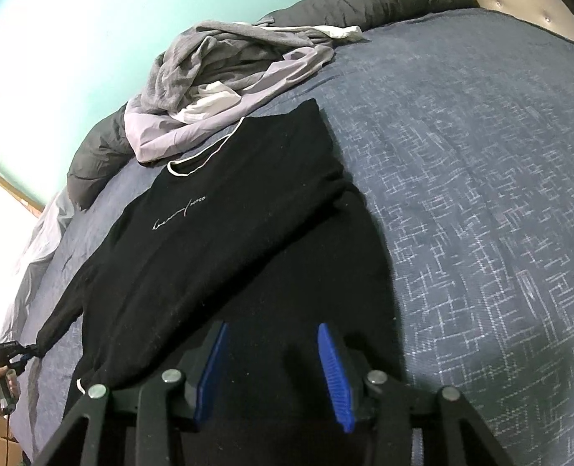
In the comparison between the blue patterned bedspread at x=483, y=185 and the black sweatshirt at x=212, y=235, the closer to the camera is the blue patterned bedspread.
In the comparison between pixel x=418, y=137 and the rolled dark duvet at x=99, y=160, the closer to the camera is pixel x=418, y=137.
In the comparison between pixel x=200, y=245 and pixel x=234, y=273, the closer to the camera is pixel x=234, y=273.
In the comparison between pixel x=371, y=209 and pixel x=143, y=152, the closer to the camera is pixel x=371, y=209.
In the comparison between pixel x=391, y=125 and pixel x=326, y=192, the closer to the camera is pixel x=326, y=192.
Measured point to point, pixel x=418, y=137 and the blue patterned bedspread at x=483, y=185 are 8 cm apart.
